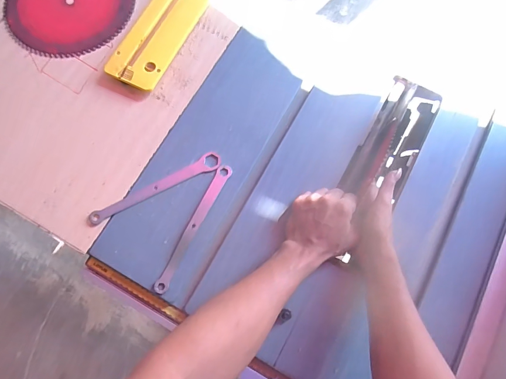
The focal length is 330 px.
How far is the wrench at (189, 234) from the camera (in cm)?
51.2
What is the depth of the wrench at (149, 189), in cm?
53.5
